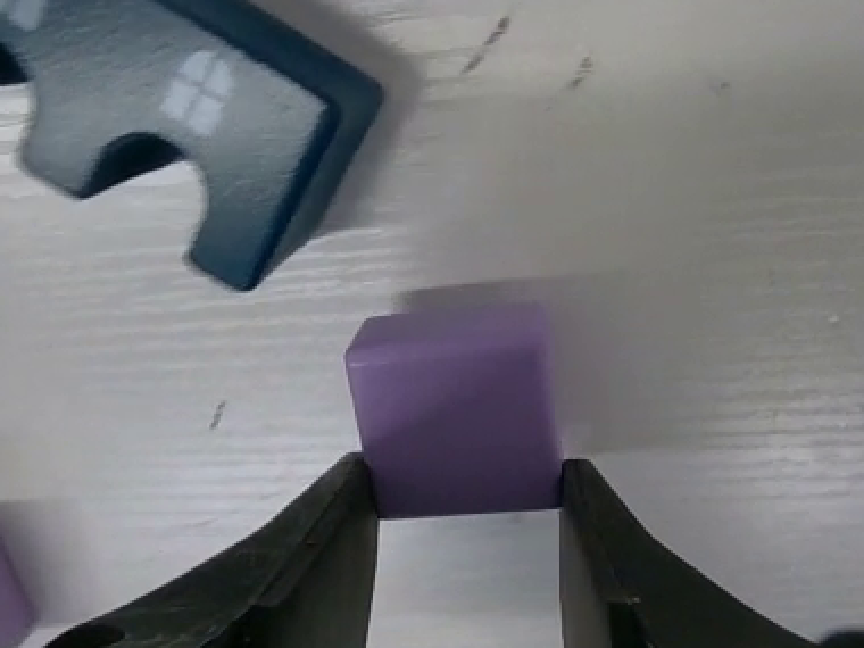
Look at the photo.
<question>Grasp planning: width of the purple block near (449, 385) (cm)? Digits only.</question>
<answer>2.9</answer>
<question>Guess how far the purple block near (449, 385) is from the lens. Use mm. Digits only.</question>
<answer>129</answer>
